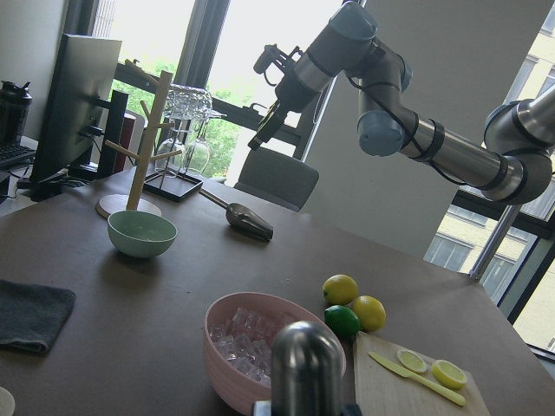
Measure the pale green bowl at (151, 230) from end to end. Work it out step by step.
Physical size ~ 13.0 cm
Edge pixels: (108, 234), (176, 234)
Size in pixels = 176 - 108 = 68 px
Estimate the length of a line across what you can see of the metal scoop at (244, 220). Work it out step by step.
Physical size ~ 23.4 cm
Edge pixels: (199, 193), (271, 236)
Size in pixels = sqrt((271 - 199)**2 + (236 - 193)**2) = 84 px
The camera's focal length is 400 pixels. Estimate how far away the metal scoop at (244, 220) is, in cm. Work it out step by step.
Depth = focal length * physical size / size in pixels = 400 * 23.4 / 84 = 111.4 cm
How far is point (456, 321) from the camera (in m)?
1.01
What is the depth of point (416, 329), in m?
0.91
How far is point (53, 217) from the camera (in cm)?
82.2
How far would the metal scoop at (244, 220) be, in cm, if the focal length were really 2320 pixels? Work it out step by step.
Depth = focal length * physical size / size in pixels = 2320 * 23.4 / 84 = 646.3 cm
